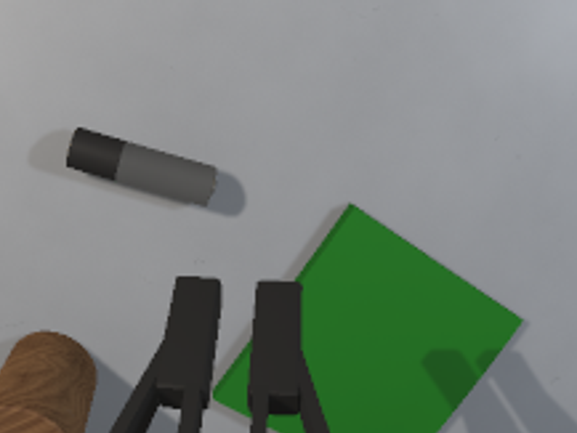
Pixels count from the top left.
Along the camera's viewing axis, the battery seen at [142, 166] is 7.9 inches out.
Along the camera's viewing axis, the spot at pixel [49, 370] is 7.7 inches out.
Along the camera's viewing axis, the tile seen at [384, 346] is 9.4 inches out.
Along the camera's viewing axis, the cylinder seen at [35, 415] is 6.7 inches out.
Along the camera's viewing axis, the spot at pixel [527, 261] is 9.8 inches out.
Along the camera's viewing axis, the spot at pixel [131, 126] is 8.3 inches out.
